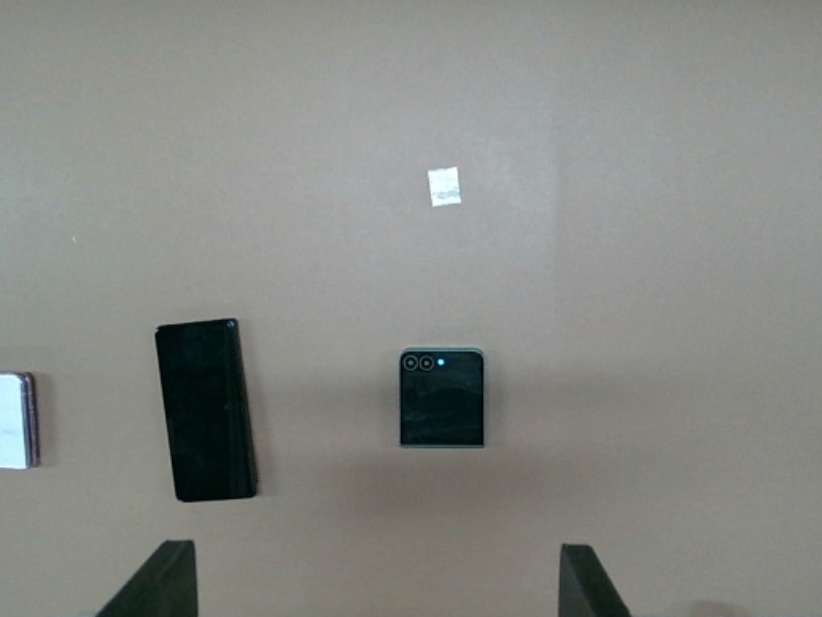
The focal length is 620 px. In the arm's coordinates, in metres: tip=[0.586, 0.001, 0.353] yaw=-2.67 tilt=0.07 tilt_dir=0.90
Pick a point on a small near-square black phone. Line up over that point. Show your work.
Small near-square black phone: pixel (439, 377)
Going straight down, the gripper lands at: (435, 348)
Error right in the image ≈ 0.002 m
Error up in the image ≈ -0.024 m
Image right, in the arm's axes = (cos(yaw), sin(yaw)) = (cos(-2.67), sin(-2.67)) = (-0.891, -0.454)
Image up, in the arm's axes = (-sin(yaw), cos(yaw)) = (0.454, -0.891)
Move = error right × image right + error up × image up = 0.002 × (-0.891, -0.454) + (-0.024) × (0.454, -0.891) = (-0.013, 0.020) m
Target = tip + move = (0.586, 0.001) + (-0.013, 0.020) = (0.573, 0.021) m
Distance to move = √((-0.013)² + 0.020²) = 0.024 m
Lined up already (within 0.02 m)? 0.024 ≥ 0.02, so no
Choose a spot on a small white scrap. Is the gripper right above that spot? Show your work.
Small white scrap: pixel (442, 182)
Going straight down, the gripper lands at: (435, 348)
Error right in the image ≈ 0.007 m
Error up in the image ≈ 0.138 m
Image right, in the arm's axes = (cos(yaw), sin(yaw)) = (cos(-2.67), sin(-2.67)) = (-0.891, -0.454)
Image up, in the arm's axes = (-sin(yaw), cos(yaw)) = (0.454, -0.891)
Move = error right × image right + error up × image up = 0.007 × (-0.891, -0.454) + 0.138 × (0.454, -0.891) = (0.056, -0.126) m
Target = tip + move = (0.586, 0.001) + (0.056, -0.126) = (0.642, -0.125) m
Distance to move = √(0.056² + (-0.126)²) = 0.138 m
Lined up (within 0.02 m)? 0.138 ≥ 0.02, so no
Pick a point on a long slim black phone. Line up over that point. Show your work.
Long slim black phone: pixel (199, 353)
Going straight down, the gripper lands at: (435, 348)
Error right in the image ≈ -0.203 m
Error up in the image ≈ -0.001 m
Image right, in the arm's axes = (cos(yaw), sin(yaw)) = (cos(-2.67), sin(-2.67)) = (-0.891, -0.454)
Image up, in the arm's axes = (-sin(yaw), cos(yaw)) = (0.454, -0.891)
Move = error right × image right + error up × image up = -0.203 × (-0.891, -0.454) + (-0.001) × (0.454, -0.891) = (0.180, 0.093) m
Target = tip + move = (0.586, 0.001) + (0.180, 0.093) = (0.766, 0.094) m
Distance to move = √(0.180² + 0.093²) = 0.203 m
Lined up already (within 0.02 m)? 0.203 ≥ 0.02, so no
